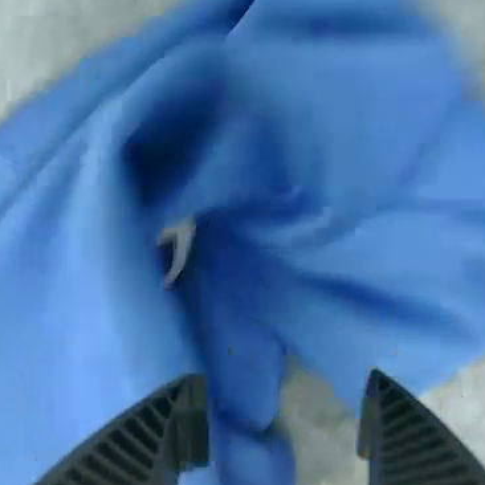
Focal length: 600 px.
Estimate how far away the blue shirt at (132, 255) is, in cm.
22.3
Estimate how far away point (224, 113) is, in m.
0.204
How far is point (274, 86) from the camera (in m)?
0.204
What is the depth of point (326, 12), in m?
0.201
